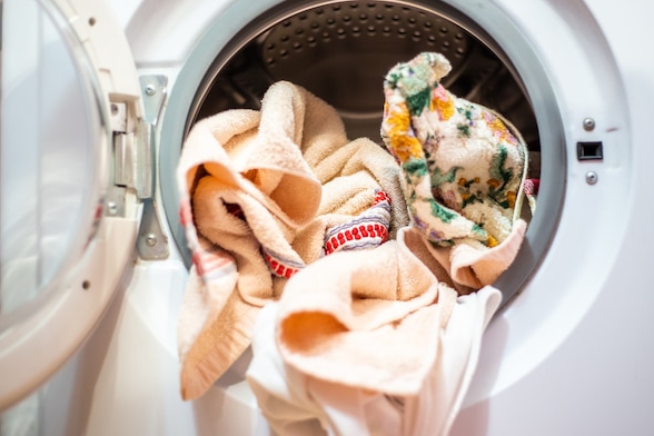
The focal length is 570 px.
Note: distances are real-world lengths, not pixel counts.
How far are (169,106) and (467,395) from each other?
44cm

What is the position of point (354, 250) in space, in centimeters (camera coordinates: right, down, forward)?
(3, 4, 66)

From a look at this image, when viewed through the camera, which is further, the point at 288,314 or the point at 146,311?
the point at 146,311

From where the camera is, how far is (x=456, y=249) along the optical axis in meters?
0.61

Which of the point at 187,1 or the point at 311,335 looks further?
the point at 187,1

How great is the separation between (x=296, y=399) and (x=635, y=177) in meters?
0.40

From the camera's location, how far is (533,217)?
1.99 ft

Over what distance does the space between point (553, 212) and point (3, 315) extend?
564mm

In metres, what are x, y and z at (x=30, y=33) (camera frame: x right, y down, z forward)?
(-0.31, -0.19, 0.61)

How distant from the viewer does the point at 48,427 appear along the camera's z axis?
2.03ft

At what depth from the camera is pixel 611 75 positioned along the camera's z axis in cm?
60

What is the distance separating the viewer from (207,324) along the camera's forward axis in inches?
20.9

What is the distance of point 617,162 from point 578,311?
0.16 metres

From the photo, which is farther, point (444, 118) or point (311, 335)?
point (444, 118)

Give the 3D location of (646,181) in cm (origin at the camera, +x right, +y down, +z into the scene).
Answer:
(32, -4, 58)

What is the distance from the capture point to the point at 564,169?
599mm

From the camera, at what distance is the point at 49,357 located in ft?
1.76

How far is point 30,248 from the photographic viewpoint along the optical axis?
60 centimetres

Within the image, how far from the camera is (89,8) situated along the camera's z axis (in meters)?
0.57

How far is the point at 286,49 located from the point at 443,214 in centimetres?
35

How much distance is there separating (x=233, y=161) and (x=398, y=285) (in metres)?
0.23
